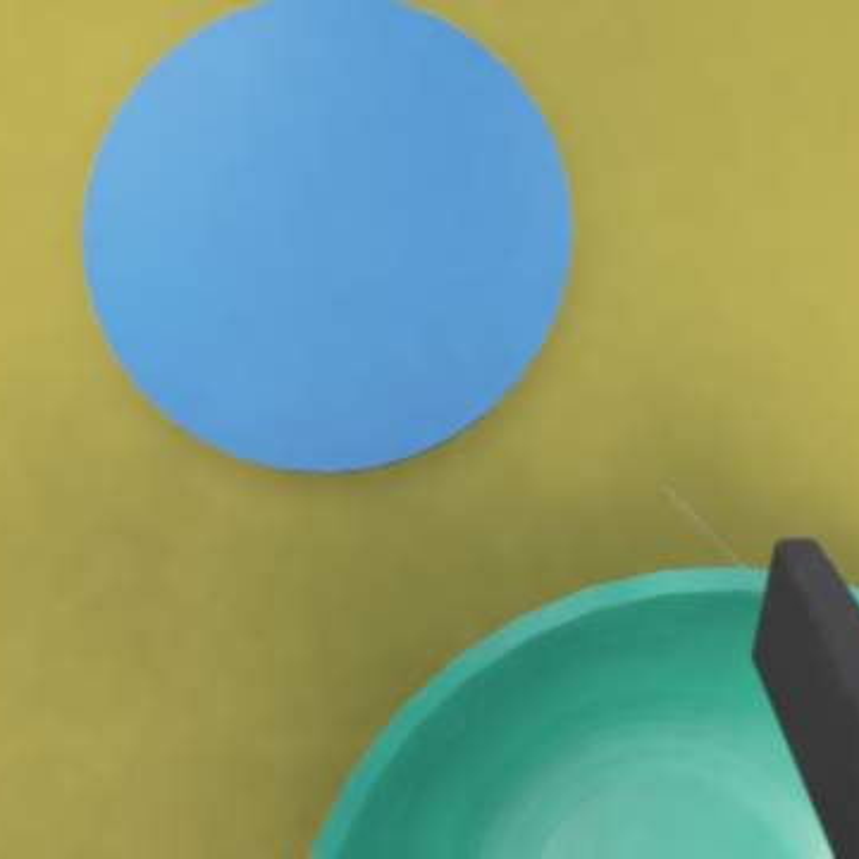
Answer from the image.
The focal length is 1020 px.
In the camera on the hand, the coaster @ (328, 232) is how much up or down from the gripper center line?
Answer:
A correction of 0.005 m up.
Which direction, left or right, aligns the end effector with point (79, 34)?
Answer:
Left, as far as I can tell.
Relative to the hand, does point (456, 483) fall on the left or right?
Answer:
Confirmed: right.
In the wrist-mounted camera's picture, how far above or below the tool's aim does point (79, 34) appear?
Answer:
Moving 0.034 m up aligns it.
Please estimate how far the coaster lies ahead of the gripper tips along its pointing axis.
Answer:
Roughly 0.098 m ahead of the tips.
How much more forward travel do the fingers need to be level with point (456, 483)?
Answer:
About 0.075 m.
